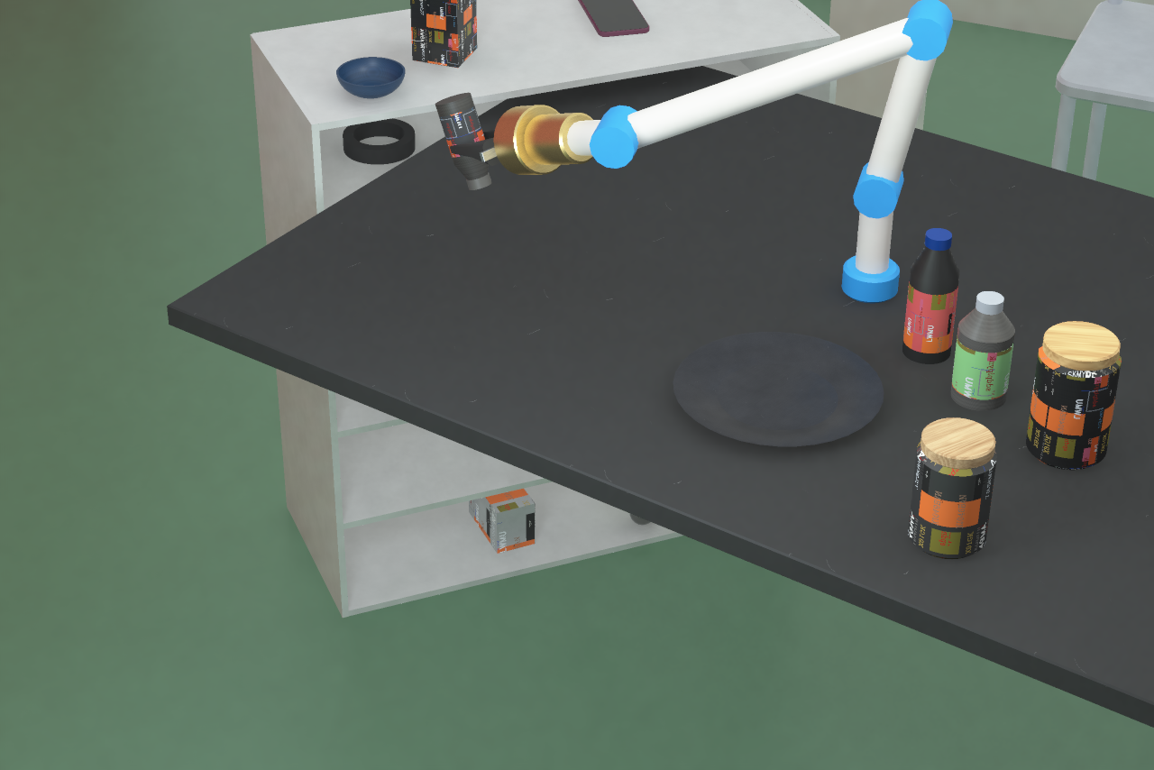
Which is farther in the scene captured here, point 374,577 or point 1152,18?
point 1152,18

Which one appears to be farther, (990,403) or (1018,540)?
(990,403)

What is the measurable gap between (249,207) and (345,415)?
1358 mm

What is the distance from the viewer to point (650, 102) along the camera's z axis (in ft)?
10.569

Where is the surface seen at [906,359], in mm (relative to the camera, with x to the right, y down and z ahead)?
(385, -30, 2655)

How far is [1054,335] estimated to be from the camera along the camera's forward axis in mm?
2429

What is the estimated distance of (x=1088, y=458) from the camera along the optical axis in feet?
8.060

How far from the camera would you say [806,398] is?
2576 millimetres

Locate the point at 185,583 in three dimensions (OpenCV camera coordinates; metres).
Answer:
(-0.620, 0.315, 3.595)

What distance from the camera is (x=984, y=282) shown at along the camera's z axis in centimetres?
280.5

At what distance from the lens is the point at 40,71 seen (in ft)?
16.944

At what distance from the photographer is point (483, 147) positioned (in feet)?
8.883

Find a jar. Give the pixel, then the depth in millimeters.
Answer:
[1074, 395], 2411 millimeters

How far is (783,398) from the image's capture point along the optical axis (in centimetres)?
257.6

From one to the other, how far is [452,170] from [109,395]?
1.243 m

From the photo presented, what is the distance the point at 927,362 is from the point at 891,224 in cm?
18.8

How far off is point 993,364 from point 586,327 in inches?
19.25

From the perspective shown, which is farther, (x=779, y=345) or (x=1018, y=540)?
(x=779, y=345)
